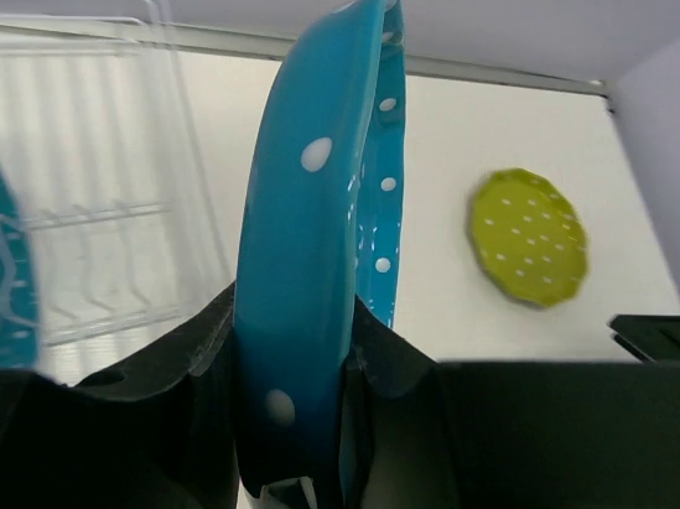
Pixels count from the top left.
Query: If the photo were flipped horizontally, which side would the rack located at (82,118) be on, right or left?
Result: right
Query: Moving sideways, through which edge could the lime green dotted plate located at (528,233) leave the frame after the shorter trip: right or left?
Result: right
